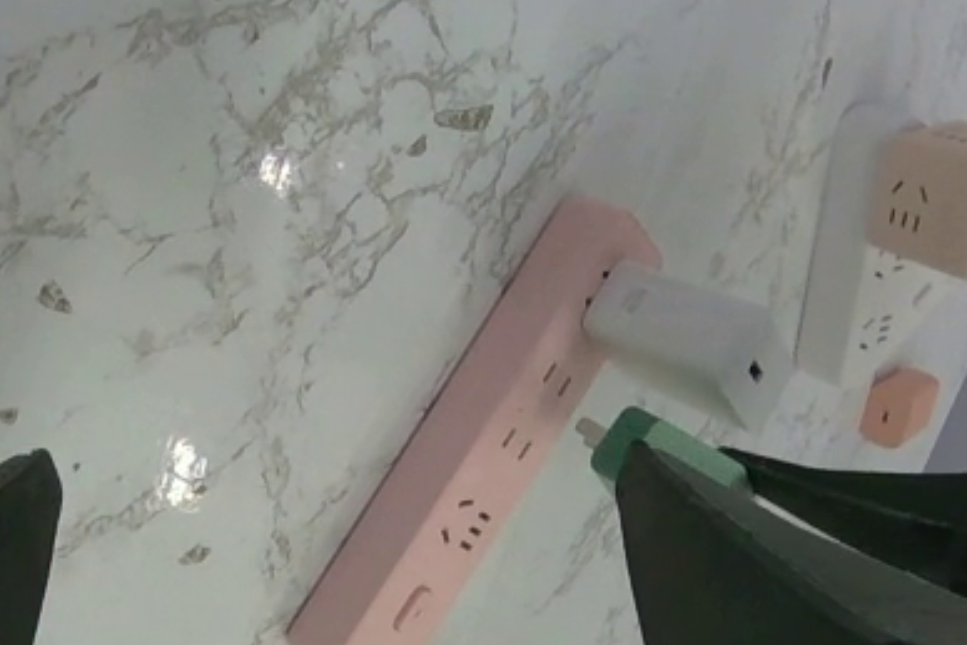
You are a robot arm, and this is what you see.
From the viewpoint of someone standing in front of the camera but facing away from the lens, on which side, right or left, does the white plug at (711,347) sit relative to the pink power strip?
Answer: right
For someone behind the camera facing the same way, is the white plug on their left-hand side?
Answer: no
